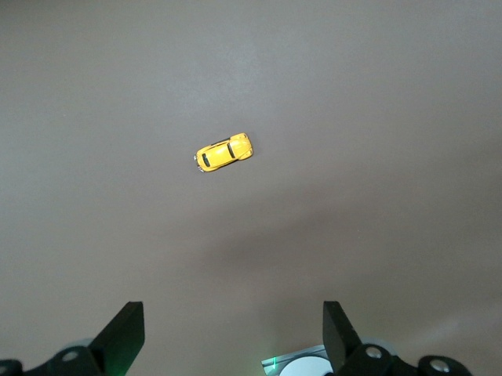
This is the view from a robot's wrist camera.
Measured against the claw, the car lies left.
The forward distance from the fingertips along the tool axis to the car is 40.1 centimeters.
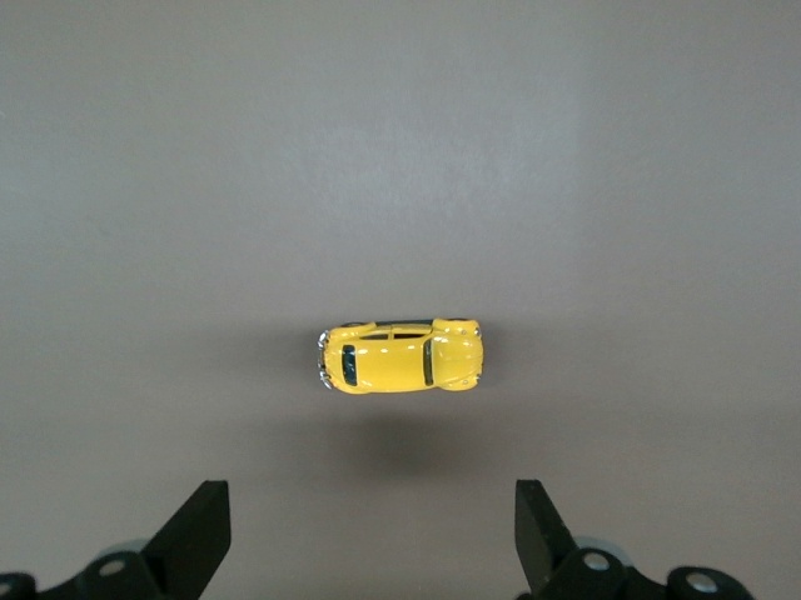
The forward distance from the fingertips along the tool axis to the car is 13.4 centimeters.
